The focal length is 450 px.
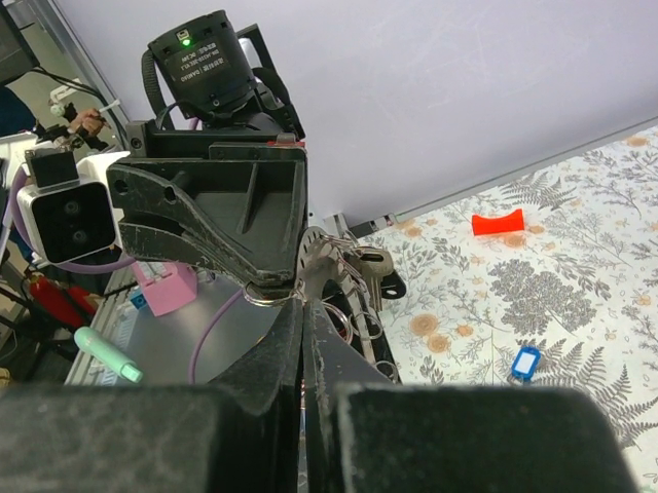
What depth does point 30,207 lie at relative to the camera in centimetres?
22.1

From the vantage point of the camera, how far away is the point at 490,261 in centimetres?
67.3

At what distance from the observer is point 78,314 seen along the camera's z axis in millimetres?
2260

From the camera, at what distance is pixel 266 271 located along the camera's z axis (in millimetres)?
164

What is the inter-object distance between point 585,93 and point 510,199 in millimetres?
283

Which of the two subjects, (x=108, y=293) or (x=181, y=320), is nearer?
(x=181, y=320)

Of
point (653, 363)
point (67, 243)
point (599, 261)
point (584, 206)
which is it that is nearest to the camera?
point (67, 243)

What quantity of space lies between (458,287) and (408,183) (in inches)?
12.47

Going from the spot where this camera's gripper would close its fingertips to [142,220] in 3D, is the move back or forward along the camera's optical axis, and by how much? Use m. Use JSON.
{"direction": "forward", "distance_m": 0.076}

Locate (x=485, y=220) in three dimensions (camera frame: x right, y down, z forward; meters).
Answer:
(0.247, -0.041, 0.716)

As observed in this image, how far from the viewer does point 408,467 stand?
0.099 feet

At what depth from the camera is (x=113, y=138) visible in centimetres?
75.6

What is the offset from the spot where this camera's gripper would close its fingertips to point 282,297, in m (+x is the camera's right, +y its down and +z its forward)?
(-0.009, -0.001, 0.017)

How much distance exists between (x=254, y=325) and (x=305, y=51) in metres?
0.47

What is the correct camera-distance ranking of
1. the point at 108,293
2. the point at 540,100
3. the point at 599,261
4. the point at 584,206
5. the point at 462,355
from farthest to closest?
the point at 108,293, the point at 540,100, the point at 584,206, the point at 599,261, the point at 462,355

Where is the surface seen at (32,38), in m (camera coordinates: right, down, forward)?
(-0.459, -0.322, 0.661)

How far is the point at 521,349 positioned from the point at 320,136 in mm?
508

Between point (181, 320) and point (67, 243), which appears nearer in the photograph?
point (67, 243)

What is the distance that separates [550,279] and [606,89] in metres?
0.47

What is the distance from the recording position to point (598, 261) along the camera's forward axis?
0.60 metres

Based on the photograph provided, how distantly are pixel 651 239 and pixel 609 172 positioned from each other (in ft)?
0.59

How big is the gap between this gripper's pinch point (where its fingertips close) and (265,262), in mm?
29

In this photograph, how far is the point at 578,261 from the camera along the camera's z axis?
617mm

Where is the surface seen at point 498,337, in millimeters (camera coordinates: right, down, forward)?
(210, 114, 564)

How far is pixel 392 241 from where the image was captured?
2.613 feet

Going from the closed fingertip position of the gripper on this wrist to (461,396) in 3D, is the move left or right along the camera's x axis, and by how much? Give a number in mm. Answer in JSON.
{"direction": "right", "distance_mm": 18}

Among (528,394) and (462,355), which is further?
(462,355)
